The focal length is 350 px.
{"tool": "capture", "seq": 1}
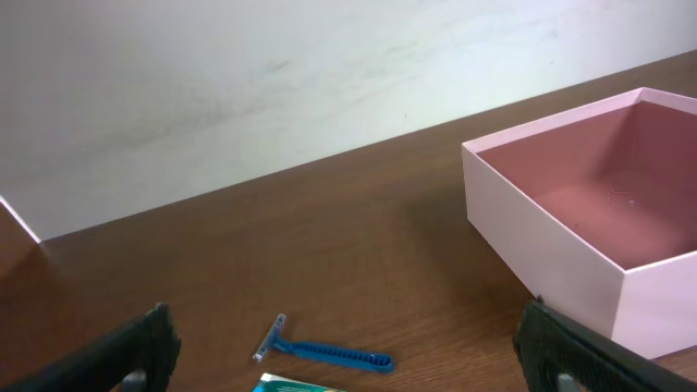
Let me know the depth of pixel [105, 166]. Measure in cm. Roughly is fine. Its depth is about 60 cm.
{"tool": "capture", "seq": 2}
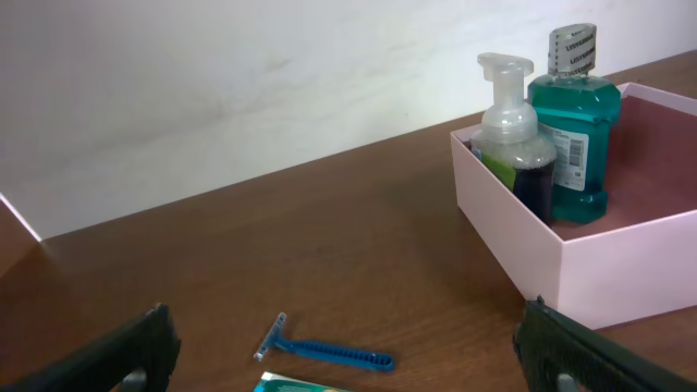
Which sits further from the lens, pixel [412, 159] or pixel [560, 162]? My answer is pixel [412, 159].
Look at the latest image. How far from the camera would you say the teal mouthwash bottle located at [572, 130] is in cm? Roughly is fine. It's about 28 cm away.
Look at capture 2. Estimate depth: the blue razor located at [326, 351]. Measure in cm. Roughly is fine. Close to 29 cm.
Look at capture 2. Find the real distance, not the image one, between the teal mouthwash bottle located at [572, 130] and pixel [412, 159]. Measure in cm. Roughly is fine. They're about 27 cm apart.
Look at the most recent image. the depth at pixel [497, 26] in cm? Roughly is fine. 56 cm from the camera.
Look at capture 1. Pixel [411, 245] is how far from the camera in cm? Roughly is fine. Roughly 38 cm from the viewpoint.
